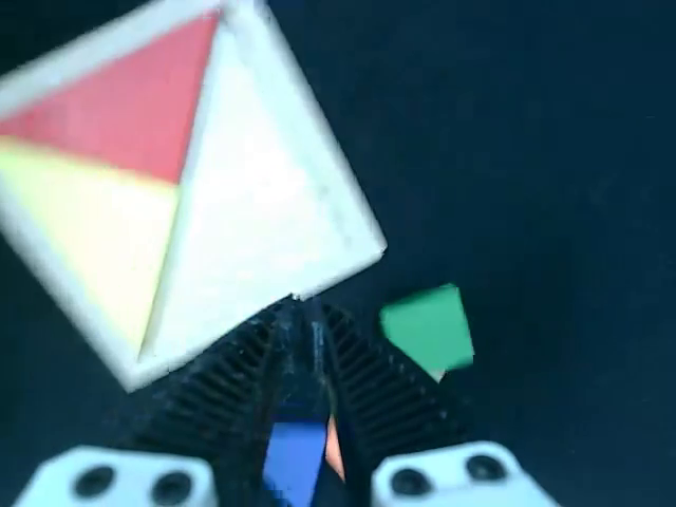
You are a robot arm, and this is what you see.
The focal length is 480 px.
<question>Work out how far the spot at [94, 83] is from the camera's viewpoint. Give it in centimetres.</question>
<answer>Around 16.8 cm.</answer>
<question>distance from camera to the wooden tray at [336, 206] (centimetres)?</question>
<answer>Around 20.2 cm.</answer>
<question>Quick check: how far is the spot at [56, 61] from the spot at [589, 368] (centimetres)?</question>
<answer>Around 27.4 cm.</answer>
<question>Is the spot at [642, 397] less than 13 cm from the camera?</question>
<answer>No.</answer>
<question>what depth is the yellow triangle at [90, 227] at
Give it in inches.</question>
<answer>Around 7.1 in.</answer>
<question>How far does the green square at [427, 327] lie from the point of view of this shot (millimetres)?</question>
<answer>Around 213 mm.</answer>
